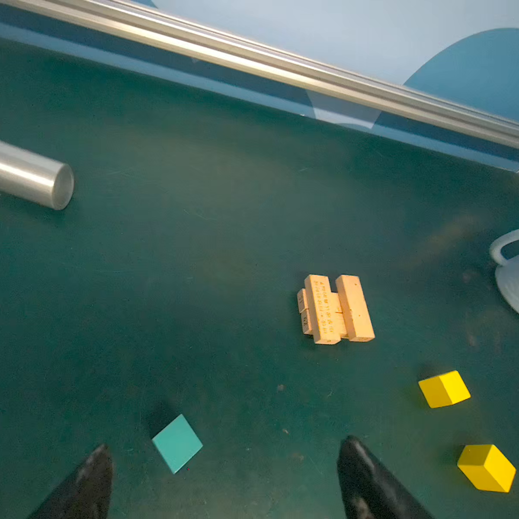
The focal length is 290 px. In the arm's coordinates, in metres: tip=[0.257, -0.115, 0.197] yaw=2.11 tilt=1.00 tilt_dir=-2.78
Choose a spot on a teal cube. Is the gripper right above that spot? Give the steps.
Teal cube: at (177, 442)
Going straight down, the gripper lands at: (169, 460)
Gap right in the picture ≈ 0.006 m
Gap up in the picture ≈ 0.012 m
Picture right, in the arm's axes = (cos(yaw), sin(yaw)) = (cos(2.11), sin(2.11)) = (-0.513, 0.858)
Picture up, in the arm's axes = (-sin(yaw), cos(yaw)) = (-0.858, -0.513)
Move = gap right · picture right + gap up · picture up = 0.006 · (-0.513, 0.858) + 0.012 · (-0.858, -0.513) = (-0.013, -0.001) m
Goal = tip + move = (0.257, -0.115) + (-0.013, -0.001) = (0.244, -0.116) m
Distance to move = √((-0.013)² + (-0.001)²) = 0.013 m
Lined up (within 0.02 m)? 0.013 < 0.02, so yes
